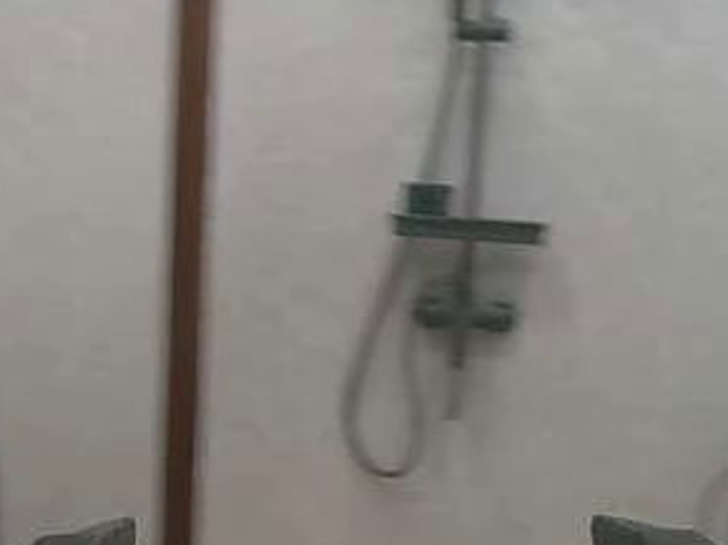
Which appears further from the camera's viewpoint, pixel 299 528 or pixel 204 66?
pixel 299 528

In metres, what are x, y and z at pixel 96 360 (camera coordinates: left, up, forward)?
(0.557, -0.184, 2.033)

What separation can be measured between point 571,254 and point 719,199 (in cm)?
27.6

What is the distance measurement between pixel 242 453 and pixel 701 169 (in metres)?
1.028

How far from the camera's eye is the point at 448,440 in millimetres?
1911

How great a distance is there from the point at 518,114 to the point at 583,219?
23.0cm

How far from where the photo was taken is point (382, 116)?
190.7 cm

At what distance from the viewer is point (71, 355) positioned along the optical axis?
80.37 inches

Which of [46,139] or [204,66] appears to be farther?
[46,139]

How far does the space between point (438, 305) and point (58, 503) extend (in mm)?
916

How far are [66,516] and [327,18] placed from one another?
1.143 meters

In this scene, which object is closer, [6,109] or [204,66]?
[204,66]

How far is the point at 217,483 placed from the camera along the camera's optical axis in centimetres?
198.2

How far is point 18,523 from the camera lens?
2.054 m

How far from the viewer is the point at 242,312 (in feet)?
6.469

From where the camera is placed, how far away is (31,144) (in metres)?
2.039

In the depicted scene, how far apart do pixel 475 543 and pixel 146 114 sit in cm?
107.0

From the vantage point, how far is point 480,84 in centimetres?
183.6

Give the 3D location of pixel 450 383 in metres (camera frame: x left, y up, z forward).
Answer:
(-0.163, -0.212, 1.889)

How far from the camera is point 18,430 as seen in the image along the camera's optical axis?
204.1cm

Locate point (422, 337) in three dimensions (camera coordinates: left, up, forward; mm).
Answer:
(-111, -127, 1907)
